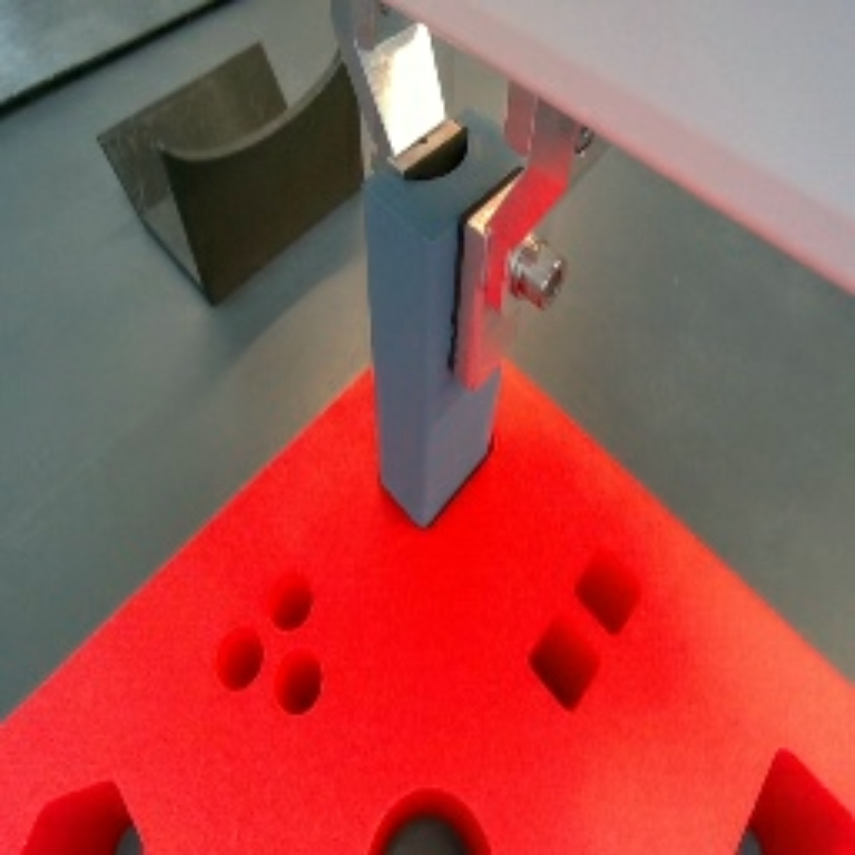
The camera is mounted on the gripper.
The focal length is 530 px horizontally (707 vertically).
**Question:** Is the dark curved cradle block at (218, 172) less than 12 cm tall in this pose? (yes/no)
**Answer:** Yes

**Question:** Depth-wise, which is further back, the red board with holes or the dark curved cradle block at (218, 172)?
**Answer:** dark curved cradle block

